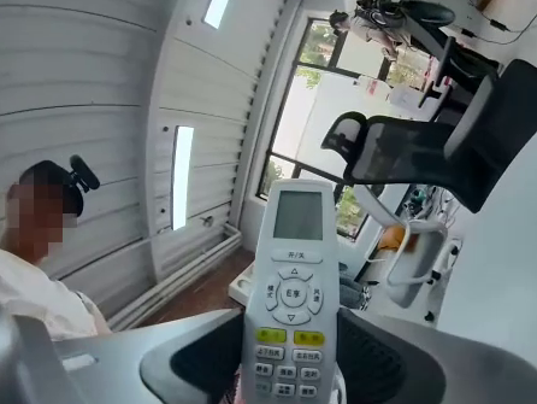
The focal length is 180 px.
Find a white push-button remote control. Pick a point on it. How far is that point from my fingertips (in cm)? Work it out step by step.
Where the fingertips would meet: at (281, 307), depth ≈ 10.7 cm
White push-button remote control: at (289, 338), depth ≈ 8.3 cm
Forward = object depth - fingertip depth = 8.3 - 10.7 = -2.4 cm
Right of the fingertips ≈ 0.6 cm
Down from the fingertips ≈ 0.6 cm
Straight-line distance = √(forward² + right² + down²) = √((-2.4)² + 0.6² + 0.6²) = 2.5 cm
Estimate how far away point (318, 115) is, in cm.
284.5
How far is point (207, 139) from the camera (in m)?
2.278
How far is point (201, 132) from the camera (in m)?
2.126
